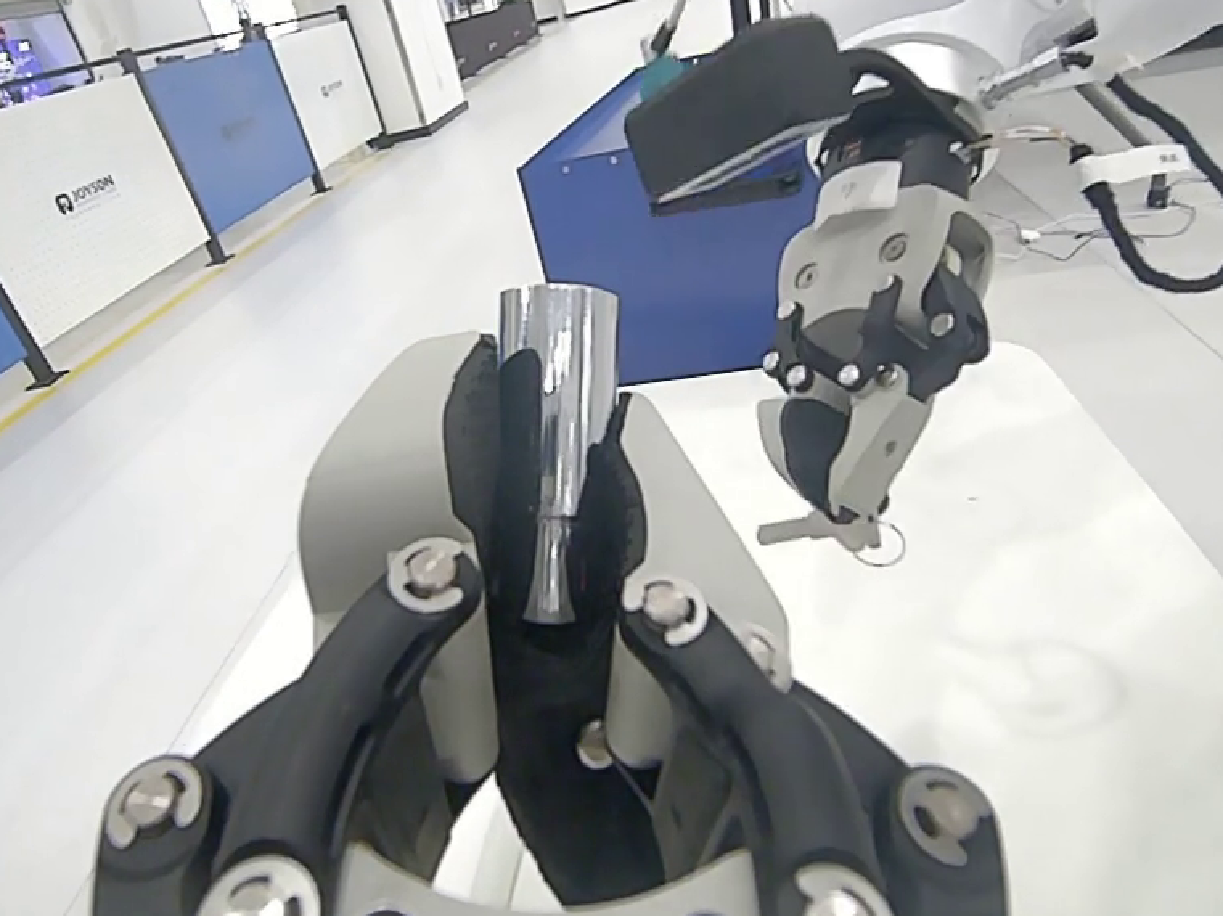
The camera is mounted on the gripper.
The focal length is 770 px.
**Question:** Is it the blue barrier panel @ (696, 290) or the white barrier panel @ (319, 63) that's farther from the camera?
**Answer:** the white barrier panel

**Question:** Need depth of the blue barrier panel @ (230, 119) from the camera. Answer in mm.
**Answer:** 4726 mm

